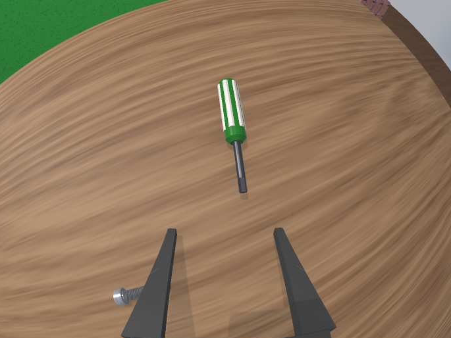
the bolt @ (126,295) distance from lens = 12.2 cm
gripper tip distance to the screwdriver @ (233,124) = 7.4 cm
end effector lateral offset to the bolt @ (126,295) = left by 6.7 cm
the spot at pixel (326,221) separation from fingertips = 7.9 cm
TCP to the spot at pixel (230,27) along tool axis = 18.0 cm
